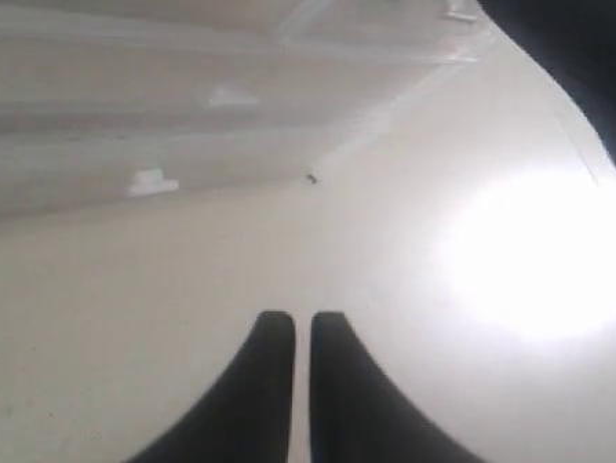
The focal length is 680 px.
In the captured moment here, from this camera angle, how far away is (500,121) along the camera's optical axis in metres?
0.743

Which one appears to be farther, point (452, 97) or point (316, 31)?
point (452, 97)

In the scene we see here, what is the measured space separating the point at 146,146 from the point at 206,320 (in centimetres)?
10.3

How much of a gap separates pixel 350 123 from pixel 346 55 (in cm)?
11.1

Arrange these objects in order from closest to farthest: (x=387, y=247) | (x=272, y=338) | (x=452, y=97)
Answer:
(x=272, y=338), (x=387, y=247), (x=452, y=97)

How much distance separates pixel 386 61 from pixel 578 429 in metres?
0.378

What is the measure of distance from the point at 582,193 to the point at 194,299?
1.920ft

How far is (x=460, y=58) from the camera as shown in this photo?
15.97 inches

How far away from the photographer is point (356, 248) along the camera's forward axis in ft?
1.576

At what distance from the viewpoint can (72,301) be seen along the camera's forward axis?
0.326m

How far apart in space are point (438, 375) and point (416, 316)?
4.4cm

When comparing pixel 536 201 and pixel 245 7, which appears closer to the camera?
pixel 245 7

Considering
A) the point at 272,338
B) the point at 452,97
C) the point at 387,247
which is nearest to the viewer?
the point at 272,338

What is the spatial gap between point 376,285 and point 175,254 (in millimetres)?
159

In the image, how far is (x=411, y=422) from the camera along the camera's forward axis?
8.1 cm

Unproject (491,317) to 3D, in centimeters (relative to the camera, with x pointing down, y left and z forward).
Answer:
(7.0, -15.0, 55.6)

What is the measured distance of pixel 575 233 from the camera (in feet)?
2.427

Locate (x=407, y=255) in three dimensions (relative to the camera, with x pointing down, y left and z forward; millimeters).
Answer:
(18, -76, 515)

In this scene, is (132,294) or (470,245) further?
(470,245)

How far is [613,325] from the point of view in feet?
2.296

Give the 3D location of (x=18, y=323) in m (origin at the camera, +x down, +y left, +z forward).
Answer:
(0.040, 0.128, 0.305)

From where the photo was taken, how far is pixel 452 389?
1.578 ft

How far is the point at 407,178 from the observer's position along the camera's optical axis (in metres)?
0.565
